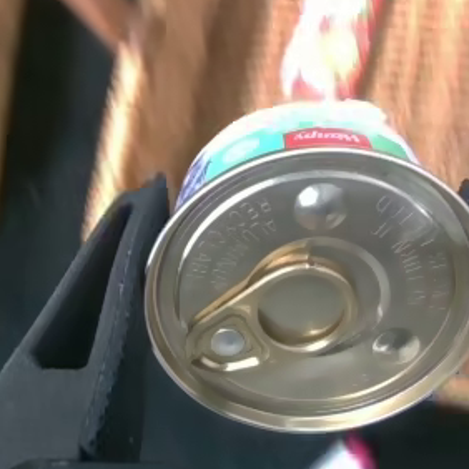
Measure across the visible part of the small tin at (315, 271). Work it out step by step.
Physical size ~ 6.8 cm
Endpoints: (185, 389), (426, 172)
Size in pixels = sqrt((426 - 185)**2 + (389 - 172)**2) = 324 px
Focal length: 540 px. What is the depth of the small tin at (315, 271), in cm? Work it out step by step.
Depth = focal length * physical size / size in pixels = 540 * 6.8 / 324 = 11.3 cm
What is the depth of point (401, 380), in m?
0.12
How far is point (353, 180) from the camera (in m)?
0.10
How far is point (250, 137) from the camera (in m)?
0.11
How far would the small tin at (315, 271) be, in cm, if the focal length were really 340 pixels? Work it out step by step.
Depth = focal length * physical size / size in pixels = 340 * 6.8 / 324 = 7.1 cm
